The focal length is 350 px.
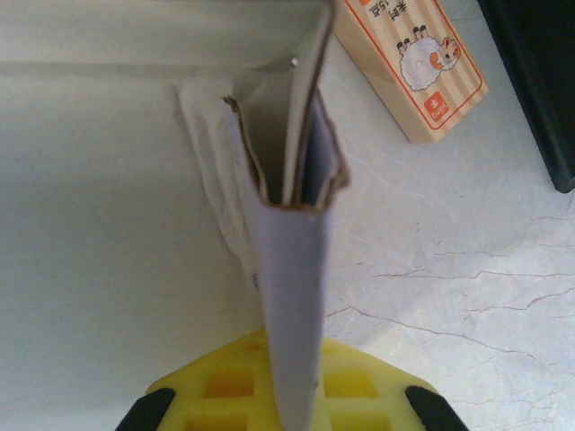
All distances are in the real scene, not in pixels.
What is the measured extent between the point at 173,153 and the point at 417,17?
0.291 ft

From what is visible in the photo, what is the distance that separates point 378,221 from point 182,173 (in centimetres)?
7.4

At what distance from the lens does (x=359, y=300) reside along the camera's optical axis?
13.7cm

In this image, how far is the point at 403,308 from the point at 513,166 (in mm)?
76

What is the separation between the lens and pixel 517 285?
0.158 metres

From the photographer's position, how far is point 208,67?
107mm

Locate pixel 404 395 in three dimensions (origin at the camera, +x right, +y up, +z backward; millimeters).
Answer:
(21, -31, -61)

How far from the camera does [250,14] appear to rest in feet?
0.351

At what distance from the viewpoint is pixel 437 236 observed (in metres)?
0.143

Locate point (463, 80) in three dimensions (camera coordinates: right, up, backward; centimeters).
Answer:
(6.1, 4.7, -11.9)

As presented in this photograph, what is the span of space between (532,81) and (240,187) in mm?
122

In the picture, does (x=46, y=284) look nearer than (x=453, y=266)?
Yes

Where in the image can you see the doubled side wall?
(292, 287)

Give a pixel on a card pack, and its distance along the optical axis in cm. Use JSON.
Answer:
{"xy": [413, 63], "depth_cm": 11.4}

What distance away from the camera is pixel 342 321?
13.7 cm

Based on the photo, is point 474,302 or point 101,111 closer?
point 101,111

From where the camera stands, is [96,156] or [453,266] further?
[453,266]

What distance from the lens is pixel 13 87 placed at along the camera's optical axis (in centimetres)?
9.8

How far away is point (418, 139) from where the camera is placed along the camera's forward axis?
0.417 ft
